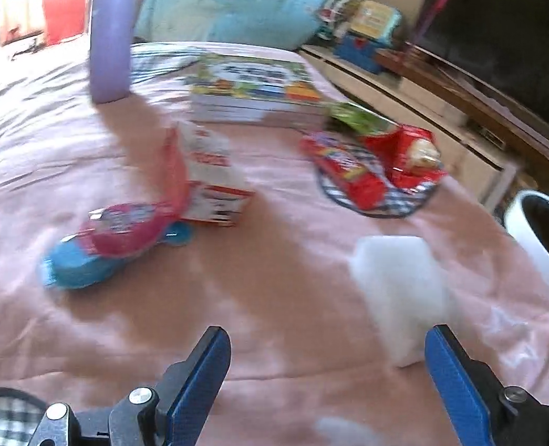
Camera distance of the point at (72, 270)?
~17.6 cm

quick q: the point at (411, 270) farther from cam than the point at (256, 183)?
no

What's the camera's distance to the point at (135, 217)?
~20.6 cm

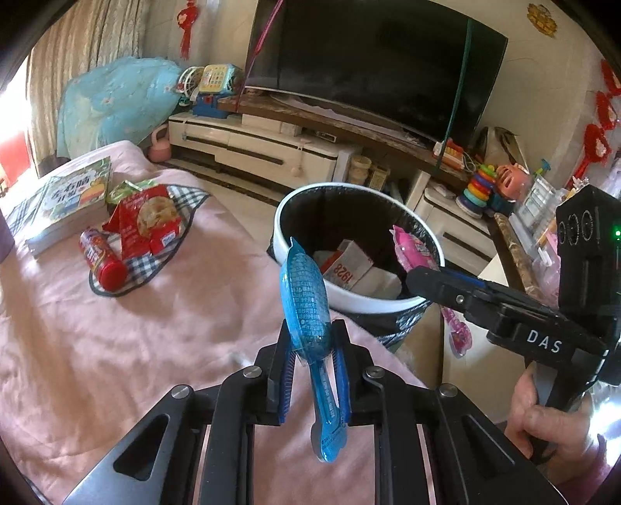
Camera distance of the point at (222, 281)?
~19.5 cm

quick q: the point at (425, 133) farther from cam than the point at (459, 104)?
yes

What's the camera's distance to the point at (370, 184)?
~96.9 cm

